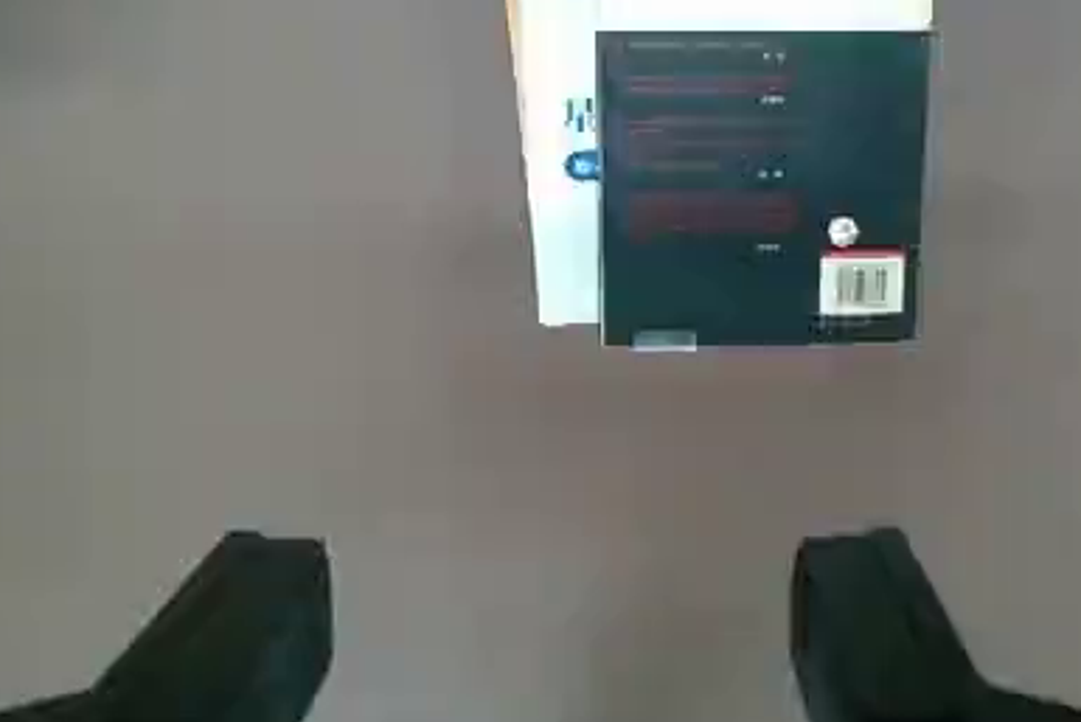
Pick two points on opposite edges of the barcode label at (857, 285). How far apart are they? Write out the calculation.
Actual span ≈ 4.2 cm
Opposite edges: (821, 285), (902, 285)
Span in pixels = 902 - 821 = 81 px
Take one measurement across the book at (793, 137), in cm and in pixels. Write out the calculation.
Actual span ≈ 15.8 cm
Opposite edges: (604, 141), (924, 135)
Span in pixels = √((924 - 604)² + (141 - 135)²) = 320 px
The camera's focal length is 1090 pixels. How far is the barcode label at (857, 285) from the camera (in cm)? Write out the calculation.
Depth = focal length × actual span / span in pixels = 1090 × 4.2 / 81 = 56.5 cm
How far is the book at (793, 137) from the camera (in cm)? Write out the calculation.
Depth = focal length × actual span / span in pixels = 1090 × 15.8 / 320 = 53.8 cm
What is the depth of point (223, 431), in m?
0.62
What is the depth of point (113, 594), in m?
0.65
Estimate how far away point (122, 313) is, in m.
0.61
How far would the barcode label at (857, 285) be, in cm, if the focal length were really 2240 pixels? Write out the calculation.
Depth = focal length × actual span / span in pixels = 2240 × 4.2 / 81 = 116.1 cm
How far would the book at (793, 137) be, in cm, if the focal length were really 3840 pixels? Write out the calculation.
Depth = focal length × actual span / span in pixels = 3840 × 15.8 / 320 = 189.6 cm
